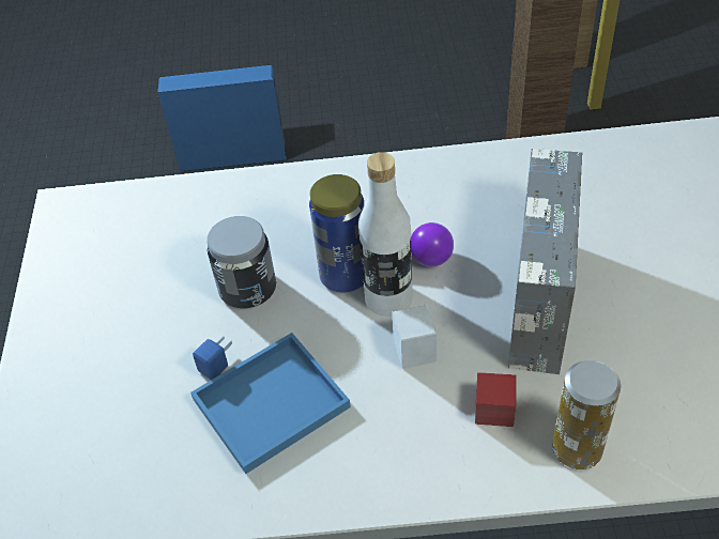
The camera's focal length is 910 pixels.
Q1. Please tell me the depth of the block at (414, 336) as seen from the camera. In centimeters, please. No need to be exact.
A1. 104 cm

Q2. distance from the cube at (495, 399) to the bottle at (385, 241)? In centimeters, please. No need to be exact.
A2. 21 cm

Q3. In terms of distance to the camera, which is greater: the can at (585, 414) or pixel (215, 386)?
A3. pixel (215, 386)

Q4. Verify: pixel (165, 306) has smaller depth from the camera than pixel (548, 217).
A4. no

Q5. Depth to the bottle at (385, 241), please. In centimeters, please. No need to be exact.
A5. 102 cm

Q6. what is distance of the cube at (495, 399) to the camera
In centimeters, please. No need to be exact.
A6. 99 cm

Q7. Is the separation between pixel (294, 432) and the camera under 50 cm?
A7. no

